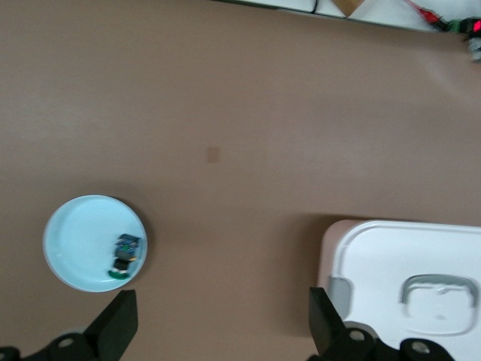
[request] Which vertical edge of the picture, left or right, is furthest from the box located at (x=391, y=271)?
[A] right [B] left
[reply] B
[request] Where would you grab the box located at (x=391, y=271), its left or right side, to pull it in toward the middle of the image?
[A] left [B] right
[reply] A
